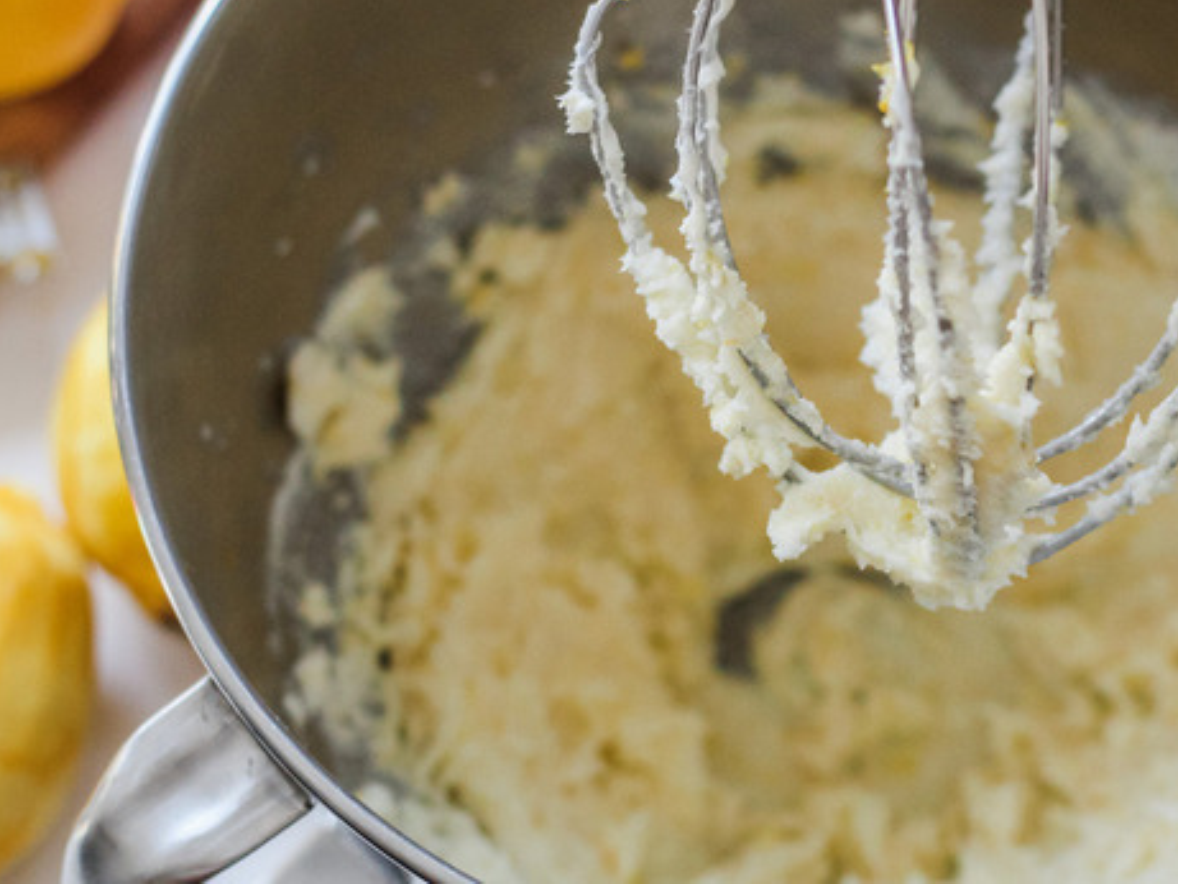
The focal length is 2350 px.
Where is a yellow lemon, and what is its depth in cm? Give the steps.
Pixel: (100, 468)
Edges: (83, 323), (152, 614)
Size in the image = √((152 − 83)² + (614 − 323)²) = 299 px
Physical size ≈ 6.0 cm
Distance = focal length × physical size ÷ size in the image = 2350 × 6.0 ÷ 299 = 47.2 cm
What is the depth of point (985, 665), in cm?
52.4
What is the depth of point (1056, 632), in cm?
52.2
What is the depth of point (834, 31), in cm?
52.1
